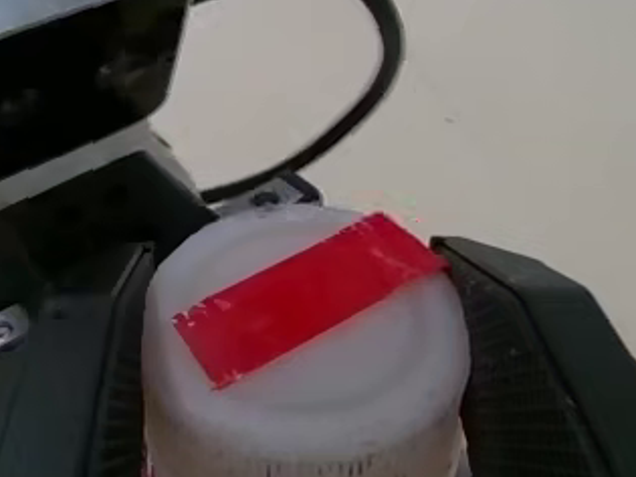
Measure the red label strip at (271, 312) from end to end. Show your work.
True size ≈ 3.0 cm
Opposite edges: (193, 354), (413, 238)
Size in the image = √((413 - 193)² + (354 - 238)²) = 249 px
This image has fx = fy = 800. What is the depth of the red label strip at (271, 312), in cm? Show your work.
Distance from the camera = focal length · true size / size in the image = 800 · 3.0 / 249 = 9.6 cm
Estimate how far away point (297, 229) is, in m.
0.099
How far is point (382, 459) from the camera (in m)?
0.082
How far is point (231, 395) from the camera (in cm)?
8.3
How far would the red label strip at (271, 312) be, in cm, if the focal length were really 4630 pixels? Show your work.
Distance from the camera = focal length · true size / size in the image = 4630 · 3.0 / 249 = 55.8 cm
